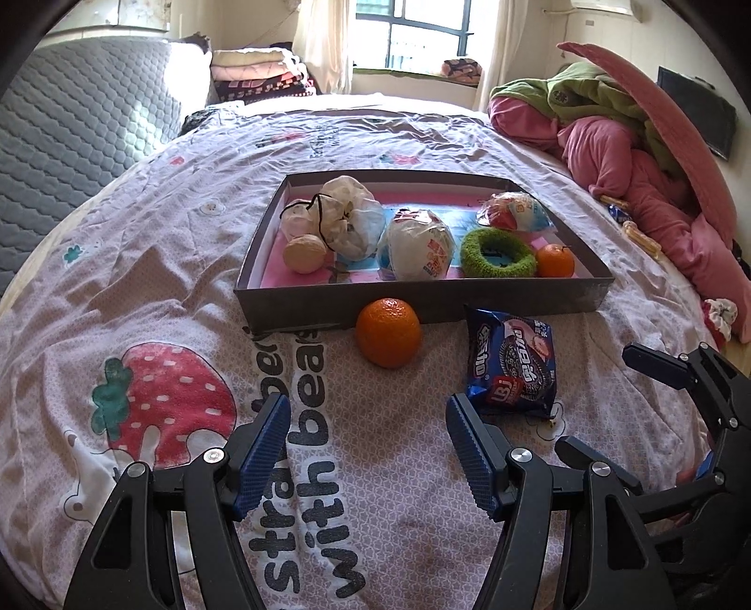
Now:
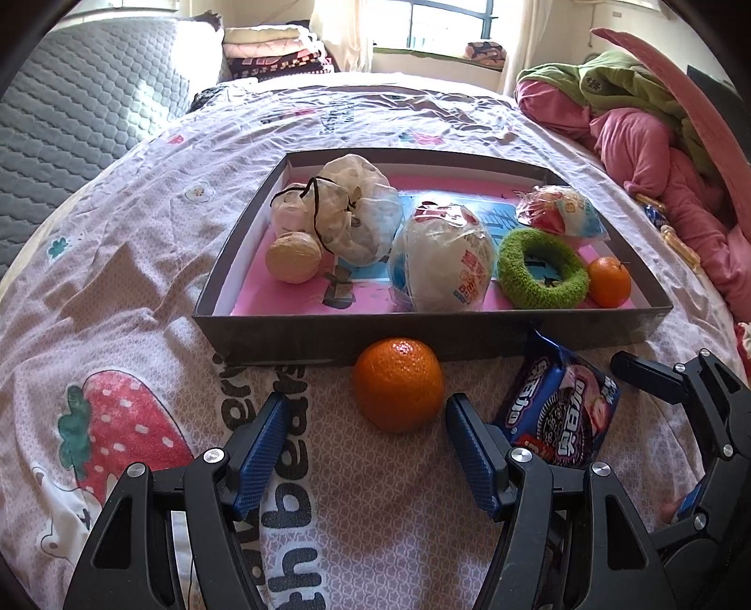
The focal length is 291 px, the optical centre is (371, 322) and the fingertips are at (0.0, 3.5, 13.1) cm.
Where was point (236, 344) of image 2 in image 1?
[264, 317]
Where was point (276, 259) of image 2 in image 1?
[293, 254]
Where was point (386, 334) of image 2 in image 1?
[378, 298]
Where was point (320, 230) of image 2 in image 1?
[324, 233]
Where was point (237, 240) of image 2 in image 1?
[258, 242]
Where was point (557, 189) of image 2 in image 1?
[510, 195]
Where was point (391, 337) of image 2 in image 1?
[381, 300]
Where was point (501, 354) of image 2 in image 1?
[464, 317]
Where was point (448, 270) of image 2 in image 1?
[418, 253]
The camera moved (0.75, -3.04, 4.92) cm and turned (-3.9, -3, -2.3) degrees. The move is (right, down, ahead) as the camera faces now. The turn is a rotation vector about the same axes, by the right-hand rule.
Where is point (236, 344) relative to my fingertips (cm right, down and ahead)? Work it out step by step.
Match in image 1: (264, 317)
Lens distortion: too large to triangulate
Depth by eye ≈ 12.5 cm
Right of the camera ≈ -6.3 cm
Down from the camera ≈ 1.1 cm
Offset = (right, down, depth) - fingertips = (-6.3, 1.1, 12.5) - (0.0, 3.5, 13.1) = (-6.3, -2.4, -0.6) cm
Between the fingers? no
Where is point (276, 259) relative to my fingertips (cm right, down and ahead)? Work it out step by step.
Match in image 1: (293, 254)
Lens distortion: small
With the camera's turn undone = (293, 254) rotated by (3.9, 3, 2.3) degrees = (311, 231)
Parallax in x = 311 - 276 = 35 px
Pixels from centre = 311 - 371 = -60 px
Depth = (focal length · move right - pixels from centre · move ahead) / parallax = (291 · 0.75 - (-60) · 4.92) / 35 = (218.25 - (-295.2)) / 35 = 513.45 / 35 = 14.7 cm
Right of the camera ≈ -5.1 cm
Down from the camera ≈ -3.4 cm
Offset = (right, down, depth) - fingertips = (-5.1, -3.4, 14.7) - (0.0, 3.5, 13.1) = (-5.1, -6.9, 1.6) cm
Between the fingers? no
